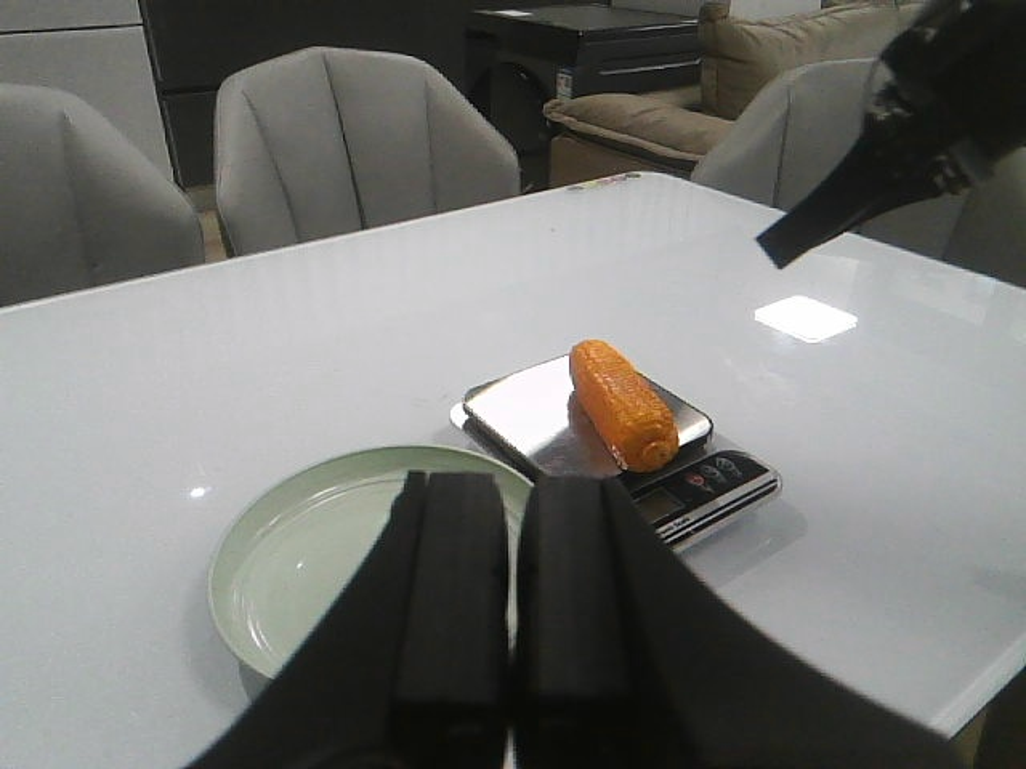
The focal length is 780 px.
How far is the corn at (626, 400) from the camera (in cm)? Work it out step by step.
Actual span ≈ 4.4 cm
Edge pixels: (593, 422), (649, 386)
Span in pixels = √((649 - 593)² + (422 - 386)²) = 67 px
Distance from the camera = focal length · actual span / span in pixels = 780 · 4.4 / 67 = 51.2 cm
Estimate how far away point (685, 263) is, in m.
0.891
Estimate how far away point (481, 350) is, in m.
0.711
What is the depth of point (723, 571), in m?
0.472
